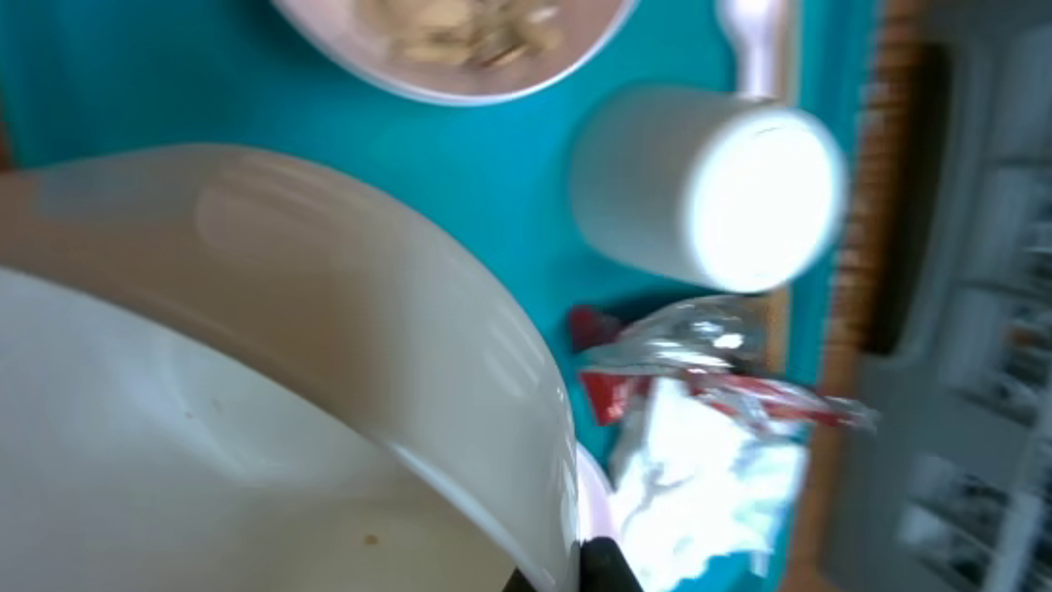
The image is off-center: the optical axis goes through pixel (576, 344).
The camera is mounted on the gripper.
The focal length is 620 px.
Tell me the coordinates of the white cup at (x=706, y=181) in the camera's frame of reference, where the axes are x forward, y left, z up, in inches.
(7.1, -1.5, 1.9)
